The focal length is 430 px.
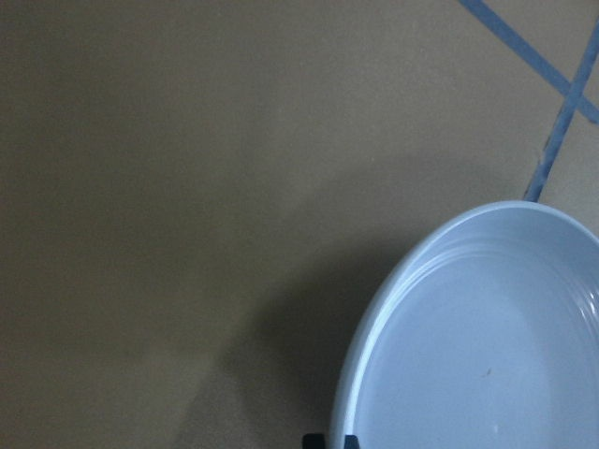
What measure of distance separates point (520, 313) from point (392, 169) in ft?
0.337

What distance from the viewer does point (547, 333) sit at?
0.754ft

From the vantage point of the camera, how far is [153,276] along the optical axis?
0.173 metres

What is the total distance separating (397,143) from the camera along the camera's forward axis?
0.206 metres

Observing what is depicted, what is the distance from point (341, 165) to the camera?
0.196 metres

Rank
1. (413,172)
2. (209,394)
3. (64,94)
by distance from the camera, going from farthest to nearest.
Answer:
1. (413,172)
2. (209,394)
3. (64,94)

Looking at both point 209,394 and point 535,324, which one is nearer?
point 209,394

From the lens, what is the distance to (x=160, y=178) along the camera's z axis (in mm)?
169

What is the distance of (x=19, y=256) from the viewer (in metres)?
0.156

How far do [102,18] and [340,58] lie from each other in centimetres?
9.7

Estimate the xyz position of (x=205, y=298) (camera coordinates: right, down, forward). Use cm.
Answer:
(-3.9, 3.0, 18.0)

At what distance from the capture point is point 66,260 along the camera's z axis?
16.1 cm

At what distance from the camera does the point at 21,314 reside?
157 millimetres

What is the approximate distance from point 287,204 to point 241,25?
0.076 meters

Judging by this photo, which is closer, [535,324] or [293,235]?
[293,235]

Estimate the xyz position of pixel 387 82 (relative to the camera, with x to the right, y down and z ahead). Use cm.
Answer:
(4.1, -6.7, 20.3)

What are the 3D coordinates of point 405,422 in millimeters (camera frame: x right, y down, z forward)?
(48, 88, 195)

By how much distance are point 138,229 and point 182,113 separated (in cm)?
4.9

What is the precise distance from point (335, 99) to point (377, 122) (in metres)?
0.023

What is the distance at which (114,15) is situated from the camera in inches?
6.40

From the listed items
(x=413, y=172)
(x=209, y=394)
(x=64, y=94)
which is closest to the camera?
(x=64, y=94)

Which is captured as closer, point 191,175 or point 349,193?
point 191,175

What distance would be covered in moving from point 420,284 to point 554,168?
0.113m
